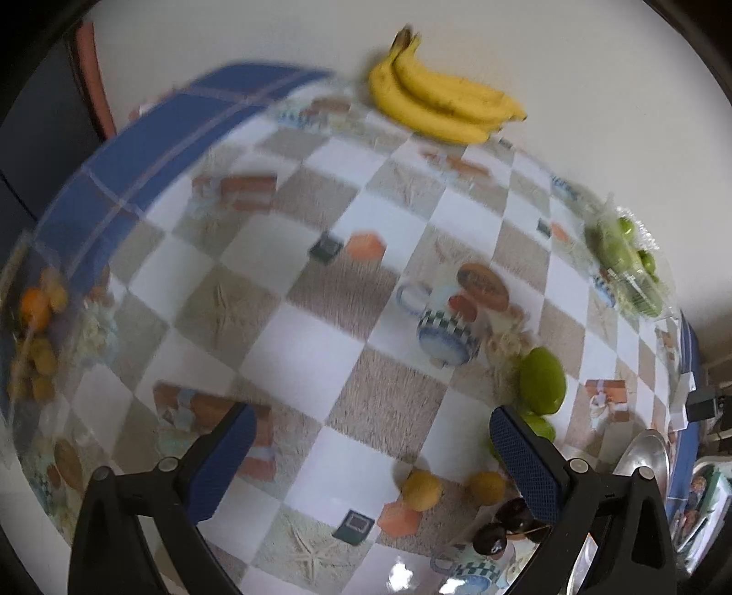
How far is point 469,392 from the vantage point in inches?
7.70

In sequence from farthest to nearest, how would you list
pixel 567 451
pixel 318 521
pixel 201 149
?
pixel 201 149
pixel 567 451
pixel 318 521

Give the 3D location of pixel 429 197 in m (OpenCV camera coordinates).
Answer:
(0.056, -0.120, 0.248)

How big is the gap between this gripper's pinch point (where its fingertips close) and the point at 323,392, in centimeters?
5.8

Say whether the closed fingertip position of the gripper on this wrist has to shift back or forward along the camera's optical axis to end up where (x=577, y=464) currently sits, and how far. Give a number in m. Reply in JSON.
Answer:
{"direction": "back", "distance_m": 0.070}

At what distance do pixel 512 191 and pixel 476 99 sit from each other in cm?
12.8

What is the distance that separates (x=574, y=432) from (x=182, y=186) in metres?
0.450

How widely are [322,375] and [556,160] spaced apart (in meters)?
0.451

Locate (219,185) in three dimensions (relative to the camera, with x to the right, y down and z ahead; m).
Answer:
(-0.145, -0.131, 0.218)

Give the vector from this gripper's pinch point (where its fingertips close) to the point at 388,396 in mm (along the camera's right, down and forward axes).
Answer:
(12, 15, 55)

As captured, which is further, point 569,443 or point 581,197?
point 581,197

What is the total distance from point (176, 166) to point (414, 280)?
28.5 cm

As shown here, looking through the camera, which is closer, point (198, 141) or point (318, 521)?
point (318, 521)

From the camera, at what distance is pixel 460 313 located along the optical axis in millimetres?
214

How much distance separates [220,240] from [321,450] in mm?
179

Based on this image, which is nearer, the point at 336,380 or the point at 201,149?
the point at 336,380

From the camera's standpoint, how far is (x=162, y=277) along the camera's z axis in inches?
7.16

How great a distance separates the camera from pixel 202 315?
18.0 centimetres

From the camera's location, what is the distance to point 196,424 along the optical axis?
0.155 metres

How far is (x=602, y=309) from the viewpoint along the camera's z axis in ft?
0.824

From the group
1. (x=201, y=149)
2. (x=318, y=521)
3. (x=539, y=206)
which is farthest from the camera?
(x=539, y=206)

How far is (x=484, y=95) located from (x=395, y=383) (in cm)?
35.8

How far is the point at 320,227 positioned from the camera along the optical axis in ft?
0.714

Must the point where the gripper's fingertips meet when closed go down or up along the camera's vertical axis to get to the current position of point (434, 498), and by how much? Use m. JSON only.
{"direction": "down", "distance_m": 0.075}

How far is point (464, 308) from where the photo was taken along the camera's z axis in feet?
0.710

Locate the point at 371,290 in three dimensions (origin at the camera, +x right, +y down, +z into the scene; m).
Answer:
(0.001, -0.023, 0.207)

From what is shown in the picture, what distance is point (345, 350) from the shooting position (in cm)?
19.0
